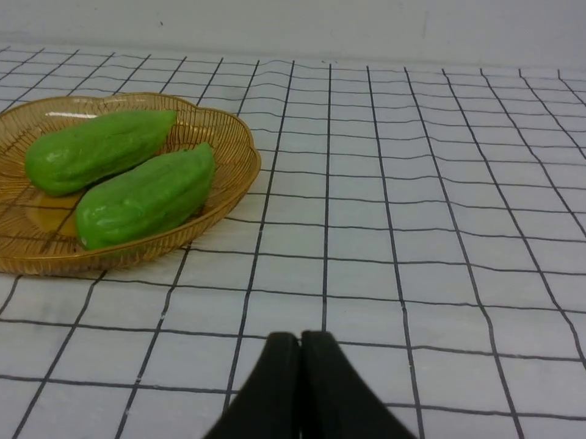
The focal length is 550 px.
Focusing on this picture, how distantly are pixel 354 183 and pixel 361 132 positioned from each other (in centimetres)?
10.6

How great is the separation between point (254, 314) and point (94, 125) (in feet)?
0.71

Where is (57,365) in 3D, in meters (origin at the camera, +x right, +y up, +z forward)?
(-0.127, -0.079, 0.296)

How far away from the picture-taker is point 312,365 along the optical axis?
97 millimetres

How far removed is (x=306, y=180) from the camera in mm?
473

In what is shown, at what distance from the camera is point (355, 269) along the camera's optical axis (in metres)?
0.37

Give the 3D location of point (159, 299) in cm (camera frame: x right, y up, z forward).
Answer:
(-8.3, -5.0, 34.1)

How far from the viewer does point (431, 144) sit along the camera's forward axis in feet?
1.77

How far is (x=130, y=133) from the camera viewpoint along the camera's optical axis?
45.1 cm

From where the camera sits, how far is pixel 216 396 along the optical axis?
0.28 meters

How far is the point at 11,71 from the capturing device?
665mm

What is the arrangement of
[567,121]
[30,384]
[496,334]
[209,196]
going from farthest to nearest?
1. [567,121]
2. [209,196]
3. [496,334]
4. [30,384]

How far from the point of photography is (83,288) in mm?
347

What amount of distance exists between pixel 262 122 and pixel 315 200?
159mm

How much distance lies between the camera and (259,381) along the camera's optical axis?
0.302 feet

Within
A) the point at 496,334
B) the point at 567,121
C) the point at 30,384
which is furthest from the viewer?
the point at 567,121

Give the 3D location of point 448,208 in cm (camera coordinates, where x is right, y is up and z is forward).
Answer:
(12.3, 0.8, 44.1)

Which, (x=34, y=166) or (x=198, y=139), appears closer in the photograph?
(x=34, y=166)

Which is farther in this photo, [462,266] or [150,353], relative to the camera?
[462,266]

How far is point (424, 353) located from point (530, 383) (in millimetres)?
56

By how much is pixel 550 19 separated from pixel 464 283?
484mm

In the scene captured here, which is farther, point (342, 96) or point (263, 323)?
point (342, 96)

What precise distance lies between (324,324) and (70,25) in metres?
0.62
